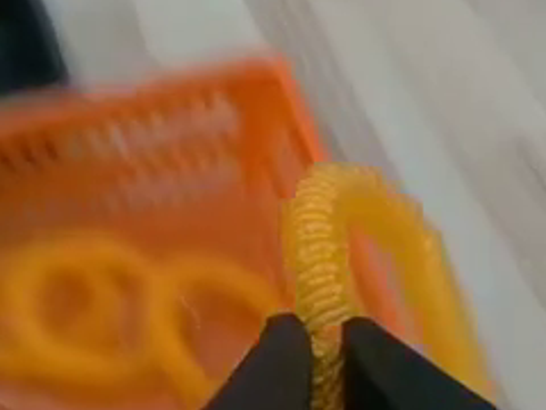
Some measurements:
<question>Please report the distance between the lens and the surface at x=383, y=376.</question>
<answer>roughly 0.084m</answer>
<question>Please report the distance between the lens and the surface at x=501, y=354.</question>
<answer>roughly 0.253m</answer>
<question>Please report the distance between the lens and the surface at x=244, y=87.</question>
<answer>roughly 0.237m</answer>
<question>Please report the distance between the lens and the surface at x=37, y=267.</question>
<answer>roughly 0.228m</answer>
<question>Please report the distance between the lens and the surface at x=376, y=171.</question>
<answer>roughly 0.284m</answer>
